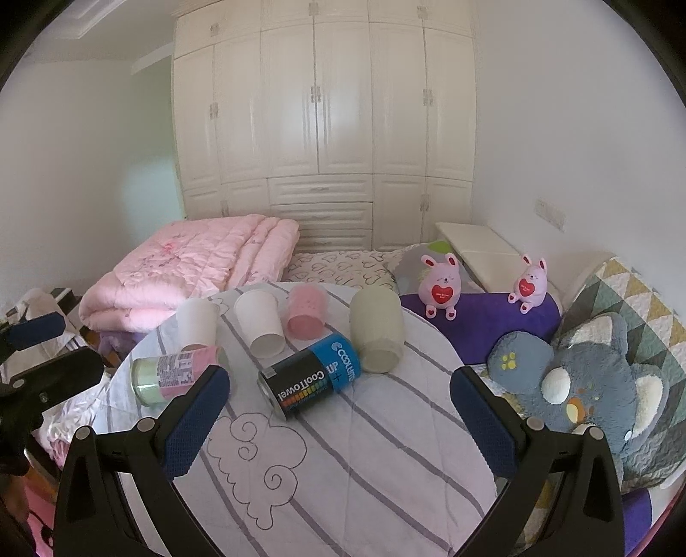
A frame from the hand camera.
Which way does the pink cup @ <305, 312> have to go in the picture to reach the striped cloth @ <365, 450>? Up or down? down
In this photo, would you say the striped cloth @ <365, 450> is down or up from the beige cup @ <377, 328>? down
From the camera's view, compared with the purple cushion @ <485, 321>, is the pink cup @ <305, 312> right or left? left
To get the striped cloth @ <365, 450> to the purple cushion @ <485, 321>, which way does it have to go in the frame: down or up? up
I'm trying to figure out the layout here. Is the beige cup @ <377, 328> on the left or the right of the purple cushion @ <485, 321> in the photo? left
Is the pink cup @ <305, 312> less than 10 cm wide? yes
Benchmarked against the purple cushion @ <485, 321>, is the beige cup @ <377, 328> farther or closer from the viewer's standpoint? closer
